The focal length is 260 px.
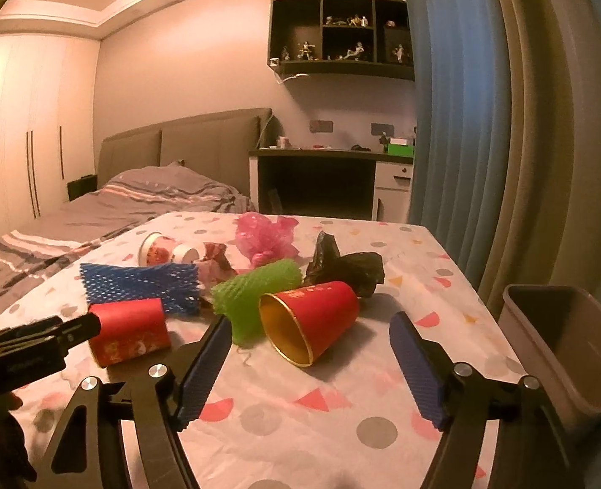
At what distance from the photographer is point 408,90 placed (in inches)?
63.62

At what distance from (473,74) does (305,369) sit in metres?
0.83

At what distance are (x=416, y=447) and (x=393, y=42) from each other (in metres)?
2.06

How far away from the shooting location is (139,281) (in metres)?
0.27

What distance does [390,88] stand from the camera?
1.65 m

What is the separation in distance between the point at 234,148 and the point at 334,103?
2.700 feet

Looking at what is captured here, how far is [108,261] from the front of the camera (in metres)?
0.43

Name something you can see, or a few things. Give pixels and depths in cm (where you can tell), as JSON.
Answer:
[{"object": "grey bin", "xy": [572, 344]}, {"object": "bed", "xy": [99, 212], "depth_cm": 132.6}, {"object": "desk", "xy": [323, 179], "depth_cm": 166.6}]

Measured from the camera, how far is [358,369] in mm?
225

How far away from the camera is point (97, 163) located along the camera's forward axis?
7.378 ft

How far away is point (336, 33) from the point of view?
4.501 feet

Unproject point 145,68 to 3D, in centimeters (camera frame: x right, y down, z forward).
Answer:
(-156.4, -177.0, 182.4)

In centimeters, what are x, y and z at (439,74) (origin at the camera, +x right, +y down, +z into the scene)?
(56.0, -70.6, 79.2)

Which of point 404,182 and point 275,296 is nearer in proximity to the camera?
point 275,296

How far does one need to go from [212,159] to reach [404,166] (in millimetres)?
1299

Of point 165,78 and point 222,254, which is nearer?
point 222,254

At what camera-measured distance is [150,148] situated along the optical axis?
1.87m
